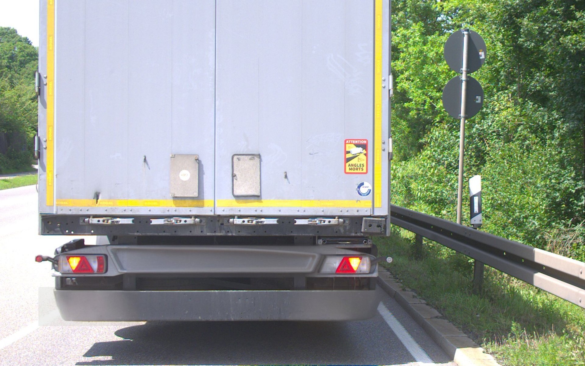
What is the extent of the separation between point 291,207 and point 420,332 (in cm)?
246

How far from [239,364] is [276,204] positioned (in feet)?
4.29

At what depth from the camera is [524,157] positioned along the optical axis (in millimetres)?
17734

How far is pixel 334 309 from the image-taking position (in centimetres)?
762

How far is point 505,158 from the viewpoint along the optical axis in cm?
1998

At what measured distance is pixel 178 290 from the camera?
8.54 m

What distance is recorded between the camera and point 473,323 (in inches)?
357

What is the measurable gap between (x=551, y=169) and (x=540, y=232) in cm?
114

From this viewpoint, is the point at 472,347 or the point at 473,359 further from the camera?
the point at 472,347

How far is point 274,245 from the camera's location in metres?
11.1

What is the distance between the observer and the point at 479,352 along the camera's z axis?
26.0 ft

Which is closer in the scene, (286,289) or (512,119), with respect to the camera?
(286,289)

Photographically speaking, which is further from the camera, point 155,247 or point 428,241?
point 428,241

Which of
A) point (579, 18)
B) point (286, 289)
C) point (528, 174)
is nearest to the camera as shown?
point (286, 289)

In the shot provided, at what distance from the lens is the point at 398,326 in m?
9.73

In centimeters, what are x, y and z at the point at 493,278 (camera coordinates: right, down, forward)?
(214, 103, 1102)

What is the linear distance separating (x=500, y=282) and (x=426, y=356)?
3.24 metres

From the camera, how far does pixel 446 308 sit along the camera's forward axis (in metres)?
10.2

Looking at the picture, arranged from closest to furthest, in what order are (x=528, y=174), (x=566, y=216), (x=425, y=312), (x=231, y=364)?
1. (x=231, y=364)
2. (x=425, y=312)
3. (x=566, y=216)
4. (x=528, y=174)

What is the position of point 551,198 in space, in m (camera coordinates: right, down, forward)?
(3.97, 0.29, 15.88)

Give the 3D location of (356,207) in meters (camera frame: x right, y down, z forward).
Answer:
(0.47, 0.20, 7.50)

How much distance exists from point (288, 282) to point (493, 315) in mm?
2451

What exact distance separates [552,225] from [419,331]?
22.4 feet
